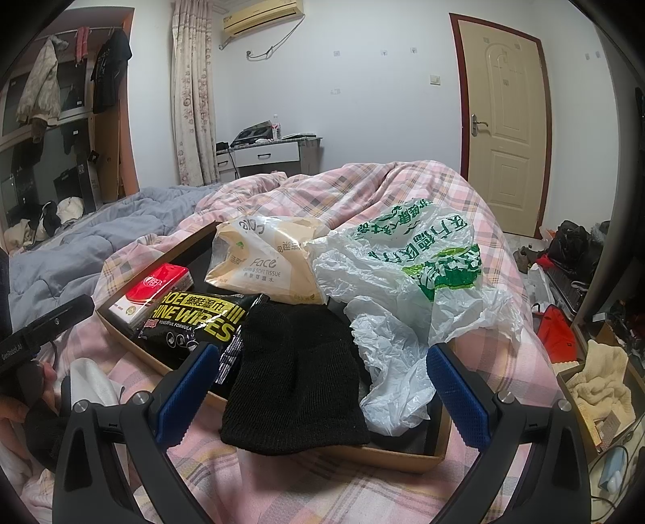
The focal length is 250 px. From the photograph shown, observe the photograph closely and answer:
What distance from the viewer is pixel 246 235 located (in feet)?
0.818

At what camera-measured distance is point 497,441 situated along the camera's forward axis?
43mm

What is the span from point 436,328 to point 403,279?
0.040m

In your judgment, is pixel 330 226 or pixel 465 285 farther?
pixel 330 226

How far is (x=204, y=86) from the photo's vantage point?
1466mm

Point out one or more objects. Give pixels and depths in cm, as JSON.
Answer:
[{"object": "closed door", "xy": [503, 120], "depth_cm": 133.3}, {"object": "pink plaid quilt", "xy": [403, 189], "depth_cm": 55.0}, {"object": "black shoe shine wipes packet", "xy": [193, 322], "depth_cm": 16.3}, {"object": "black knit hat", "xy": [298, 382], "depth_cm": 12.8}, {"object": "shallow cardboard box", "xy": [403, 460], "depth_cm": 8.9}, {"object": "beige Face tissue pack", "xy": [265, 262], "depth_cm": 24.1}]

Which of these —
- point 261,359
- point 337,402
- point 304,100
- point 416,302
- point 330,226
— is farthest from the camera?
point 304,100

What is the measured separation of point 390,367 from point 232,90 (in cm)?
274.7

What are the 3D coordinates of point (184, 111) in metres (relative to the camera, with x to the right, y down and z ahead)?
(-1.061, -1.280, 1.407)

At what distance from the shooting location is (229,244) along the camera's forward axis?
264 mm

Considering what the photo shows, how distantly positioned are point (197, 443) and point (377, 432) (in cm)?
10.6

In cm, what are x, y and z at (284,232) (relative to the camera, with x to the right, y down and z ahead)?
(-3.2, -3.8, 21.2)

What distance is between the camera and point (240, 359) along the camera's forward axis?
158 millimetres

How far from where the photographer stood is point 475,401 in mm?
62

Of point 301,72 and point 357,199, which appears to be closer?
point 357,199

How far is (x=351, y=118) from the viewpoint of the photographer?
1.811 meters

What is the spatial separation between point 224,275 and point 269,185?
52.5cm

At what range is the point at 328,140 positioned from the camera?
6.479ft
